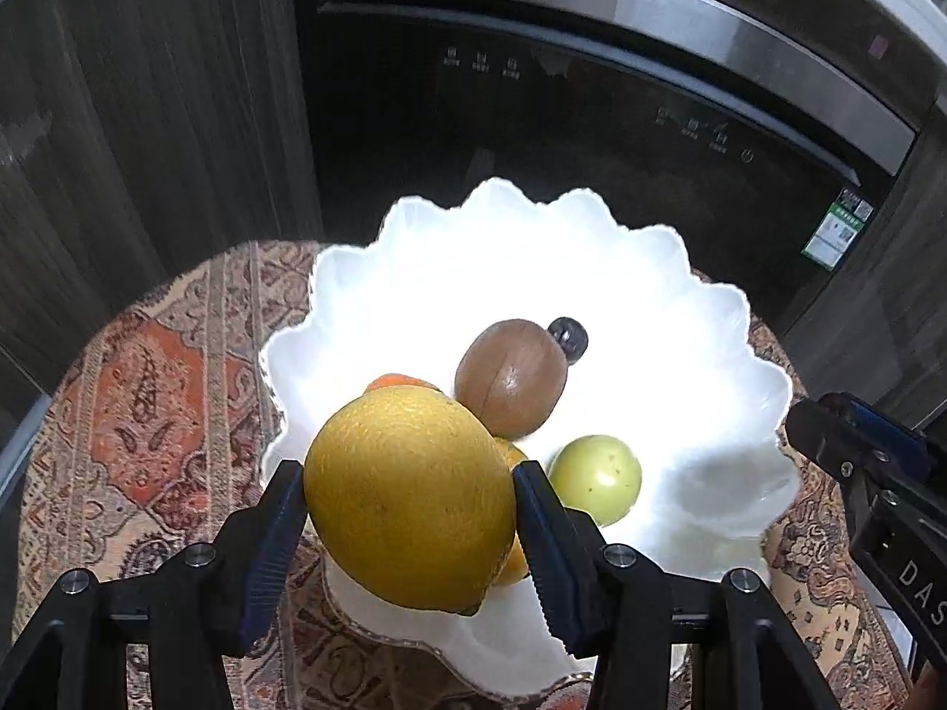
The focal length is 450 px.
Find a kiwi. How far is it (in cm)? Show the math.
Location: (513, 374)
Opposite edges: (476, 339), (550, 412)
Span in the image = √((550 - 476)² + (412 - 339)²) = 104 px
Physical span ≈ 5.4 cm
Distance from the camera = focal length × physical span / span in the image = 450 × 5.4 / 104 = 23.4 cm
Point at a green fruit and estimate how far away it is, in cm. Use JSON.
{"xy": [594, 472], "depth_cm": 19.2}
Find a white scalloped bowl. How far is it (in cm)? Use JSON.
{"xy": [670, 377], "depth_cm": 25.4}
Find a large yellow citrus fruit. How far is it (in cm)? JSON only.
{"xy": [407, 483], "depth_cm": 9.2}
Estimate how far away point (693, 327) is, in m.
0.247
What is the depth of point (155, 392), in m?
0.267
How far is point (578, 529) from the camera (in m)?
0.083
